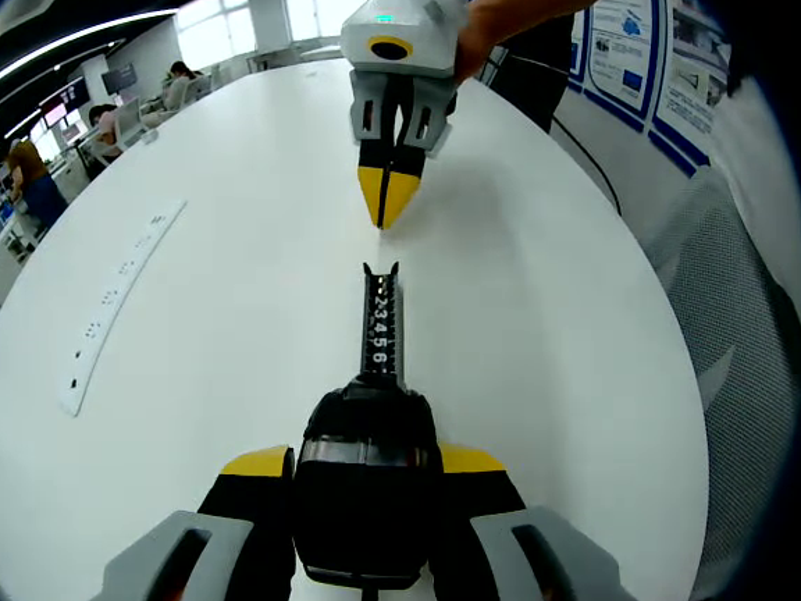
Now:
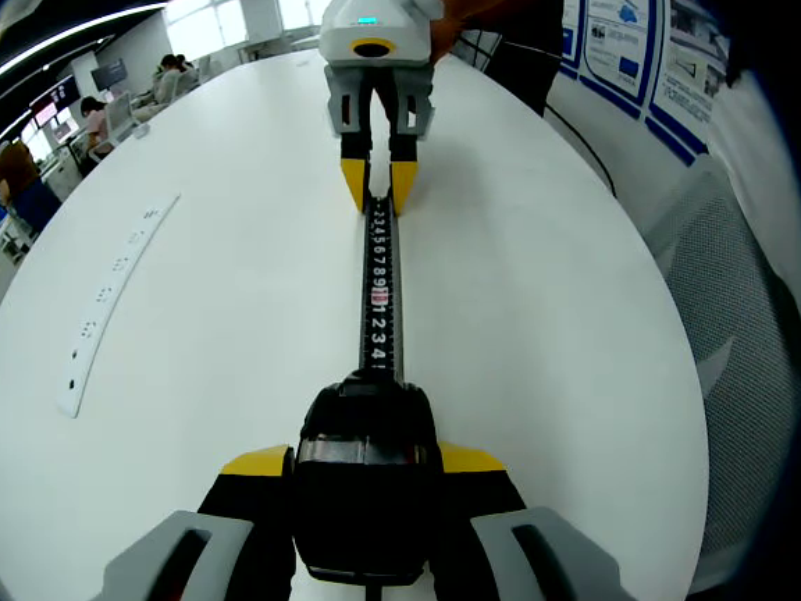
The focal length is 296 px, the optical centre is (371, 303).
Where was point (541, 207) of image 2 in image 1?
[545, 221]
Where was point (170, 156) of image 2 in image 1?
[179, 163]
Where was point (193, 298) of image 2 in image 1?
[200, 303]
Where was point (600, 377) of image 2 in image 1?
[602, 388]
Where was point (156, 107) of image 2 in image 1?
[165, 114]
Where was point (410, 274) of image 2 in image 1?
[416, 285]
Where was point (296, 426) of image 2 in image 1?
[301, 428]
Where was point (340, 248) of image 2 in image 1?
[346, 258]
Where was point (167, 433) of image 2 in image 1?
[169, 435]
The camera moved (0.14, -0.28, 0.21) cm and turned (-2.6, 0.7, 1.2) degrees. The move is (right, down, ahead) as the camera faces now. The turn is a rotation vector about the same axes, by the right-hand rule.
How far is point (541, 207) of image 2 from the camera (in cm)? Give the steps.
In image 1: (545, 221)
Lens distortion: too large to triangulate
Depth: about 25.0 cm
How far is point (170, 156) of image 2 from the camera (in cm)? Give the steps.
In image 1: (179, 163)
Lens distortion: too large to triangulate
Depth: about 40.0 cm
